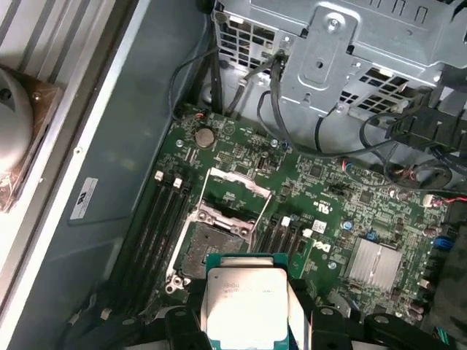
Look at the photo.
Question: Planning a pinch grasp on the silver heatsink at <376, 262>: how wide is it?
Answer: Best guess: 4.6 cm.

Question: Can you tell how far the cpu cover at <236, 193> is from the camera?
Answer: Roughly 30.6 cm.

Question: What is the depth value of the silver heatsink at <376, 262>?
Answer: It's 29.0 cm away.

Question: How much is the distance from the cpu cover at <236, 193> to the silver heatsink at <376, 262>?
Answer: Somewhere around 15.7 cm.

